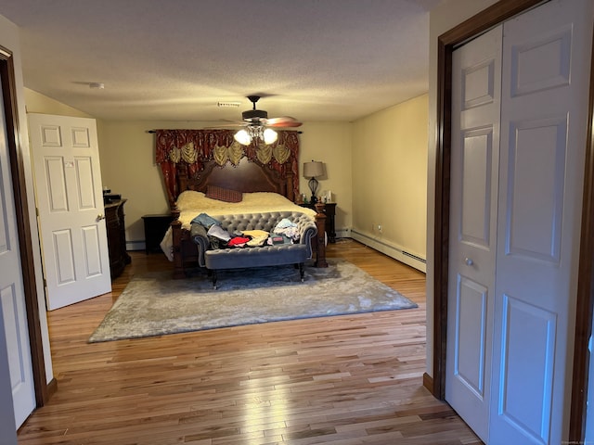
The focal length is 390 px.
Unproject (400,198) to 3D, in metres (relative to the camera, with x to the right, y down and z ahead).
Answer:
(1.47, -0.34, 5.58)

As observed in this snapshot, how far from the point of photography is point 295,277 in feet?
16.0

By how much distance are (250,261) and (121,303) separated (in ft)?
4.64

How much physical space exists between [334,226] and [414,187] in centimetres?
235

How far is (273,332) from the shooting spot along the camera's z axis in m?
3.33

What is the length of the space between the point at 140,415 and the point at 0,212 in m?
1.35

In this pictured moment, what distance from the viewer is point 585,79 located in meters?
1.36

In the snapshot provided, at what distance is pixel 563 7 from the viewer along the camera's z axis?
1.42 metres

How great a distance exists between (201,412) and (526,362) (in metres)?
1.71

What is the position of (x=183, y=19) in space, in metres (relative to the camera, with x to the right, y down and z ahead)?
(-0.65, -1.17, 2.26)

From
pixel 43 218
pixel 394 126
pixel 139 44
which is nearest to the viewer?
pixel 139 44

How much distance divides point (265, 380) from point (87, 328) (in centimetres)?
190

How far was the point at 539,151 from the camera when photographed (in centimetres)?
156

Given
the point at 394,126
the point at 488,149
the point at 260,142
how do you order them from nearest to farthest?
the point at 488,149, the point at 394,126, the point at 260,142

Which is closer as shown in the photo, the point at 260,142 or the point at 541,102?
the point at 541,102

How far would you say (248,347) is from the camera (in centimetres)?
307

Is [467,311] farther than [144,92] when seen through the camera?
No

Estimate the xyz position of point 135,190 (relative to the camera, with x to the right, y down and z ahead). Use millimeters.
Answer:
(-2724, -542, 6648)

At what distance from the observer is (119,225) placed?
5352mm

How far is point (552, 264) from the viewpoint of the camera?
5.02ft

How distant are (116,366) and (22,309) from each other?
0.84 m

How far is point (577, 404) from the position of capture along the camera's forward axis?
1415 mm

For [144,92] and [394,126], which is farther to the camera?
[394,126]
